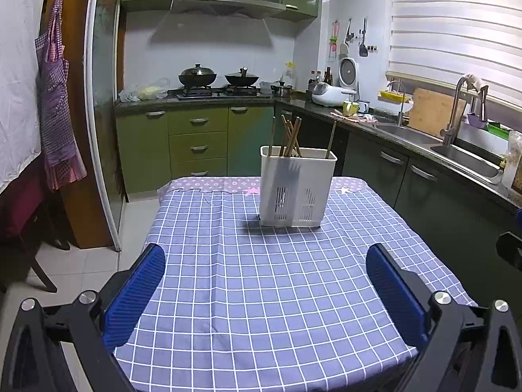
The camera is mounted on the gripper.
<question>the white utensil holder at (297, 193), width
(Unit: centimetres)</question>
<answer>13.8cm, roughly.</answer>
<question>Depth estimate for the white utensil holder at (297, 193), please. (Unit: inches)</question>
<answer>Roughly 18.7in from the viewpoint.</answer>
